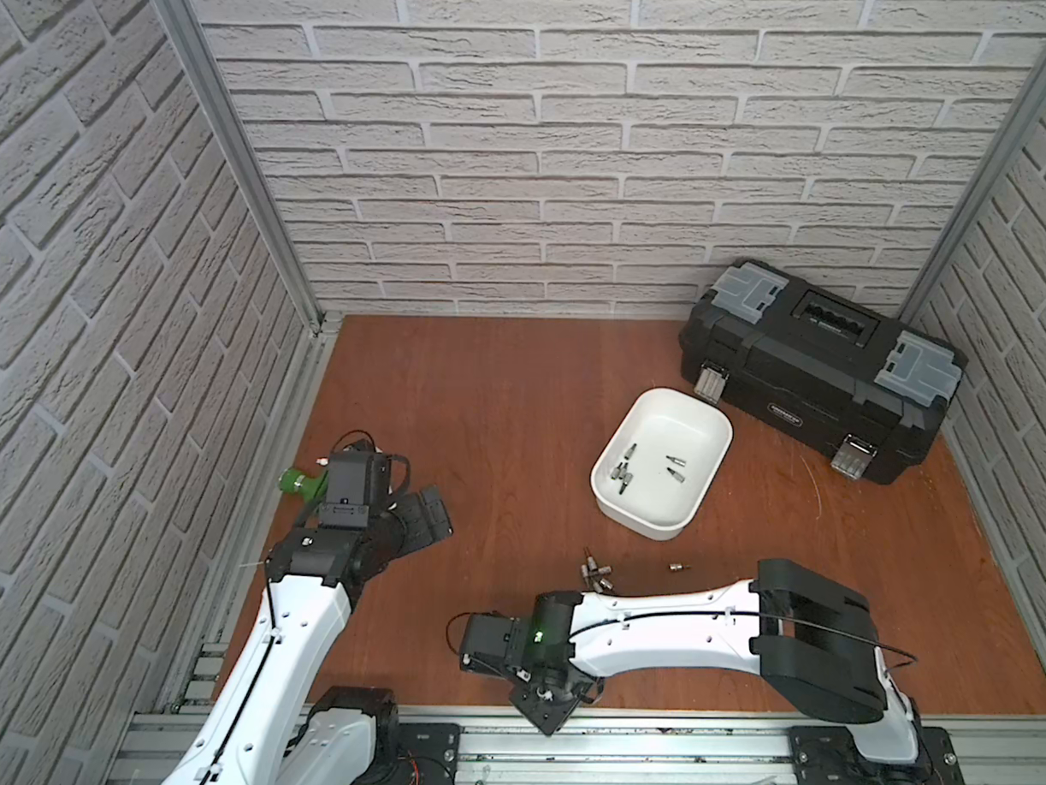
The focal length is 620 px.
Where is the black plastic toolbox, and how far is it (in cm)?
(764, 341), 96.1 cm
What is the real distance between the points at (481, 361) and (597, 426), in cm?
25.3
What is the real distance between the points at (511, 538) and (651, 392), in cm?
32.8
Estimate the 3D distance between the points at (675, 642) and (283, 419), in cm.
88.6
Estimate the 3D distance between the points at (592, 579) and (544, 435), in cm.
26.7
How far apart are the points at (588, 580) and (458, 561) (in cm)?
19.4
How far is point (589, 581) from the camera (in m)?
0.89
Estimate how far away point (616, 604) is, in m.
0.56
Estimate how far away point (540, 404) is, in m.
1.09
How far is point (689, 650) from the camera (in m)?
0.50
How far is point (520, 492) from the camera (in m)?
0.98
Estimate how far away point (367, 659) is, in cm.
82.9
